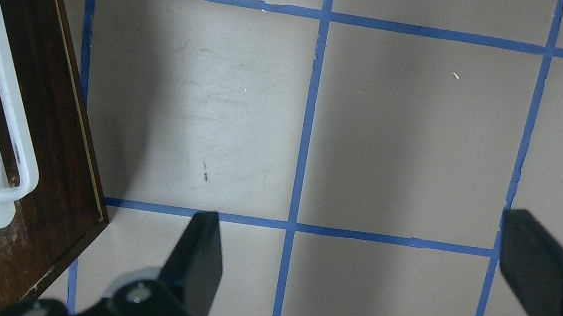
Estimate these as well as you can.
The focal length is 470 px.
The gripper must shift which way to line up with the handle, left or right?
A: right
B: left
B
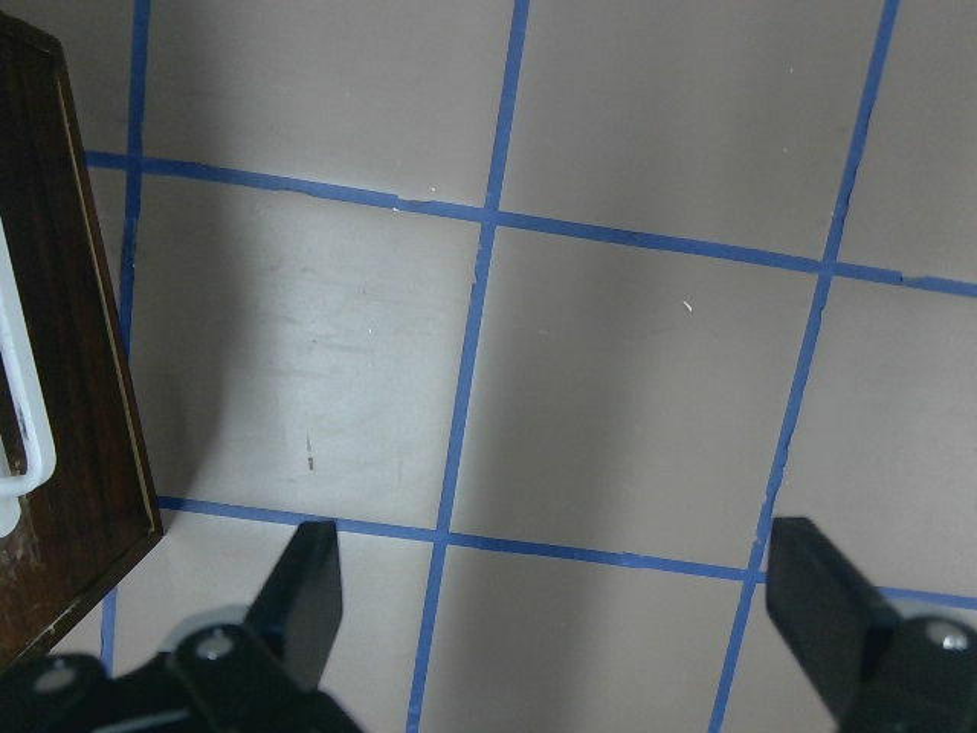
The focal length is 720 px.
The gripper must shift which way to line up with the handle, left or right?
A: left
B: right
A
